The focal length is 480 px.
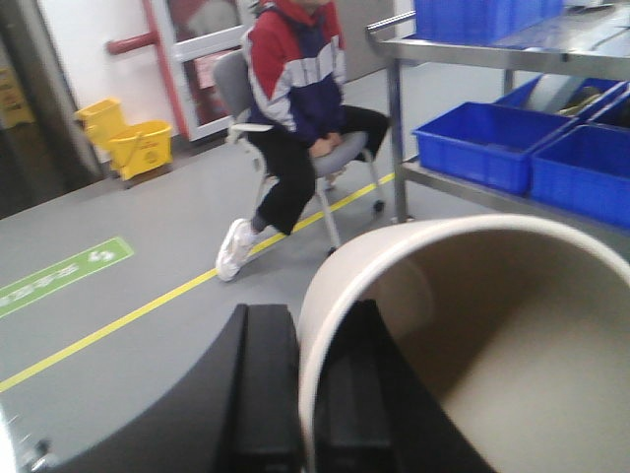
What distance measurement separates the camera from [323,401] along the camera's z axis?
8.2 centimetres

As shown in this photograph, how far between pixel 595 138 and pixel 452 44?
0.57 m

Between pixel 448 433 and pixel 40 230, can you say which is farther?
pixel 40 230

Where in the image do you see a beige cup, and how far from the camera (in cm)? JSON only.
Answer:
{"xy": [492, 335], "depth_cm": 15.3}

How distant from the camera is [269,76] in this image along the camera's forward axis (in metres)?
1.89

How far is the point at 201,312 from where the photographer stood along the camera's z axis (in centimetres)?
204.6

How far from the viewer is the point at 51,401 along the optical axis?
1761 millimetres

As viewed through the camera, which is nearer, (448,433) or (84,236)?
(448,433)

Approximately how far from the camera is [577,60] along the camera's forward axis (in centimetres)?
121.8

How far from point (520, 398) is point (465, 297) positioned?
0.04 meters

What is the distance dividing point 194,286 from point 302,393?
221.4 cm

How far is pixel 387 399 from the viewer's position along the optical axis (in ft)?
0.26

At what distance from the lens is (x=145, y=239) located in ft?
8.72

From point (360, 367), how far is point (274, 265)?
2168mm

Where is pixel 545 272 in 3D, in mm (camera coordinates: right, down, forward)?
(62, 15, 127)

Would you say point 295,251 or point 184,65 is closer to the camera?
point 295,251

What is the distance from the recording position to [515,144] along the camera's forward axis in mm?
1880

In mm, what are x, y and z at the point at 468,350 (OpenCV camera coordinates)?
(53, 44, 161)
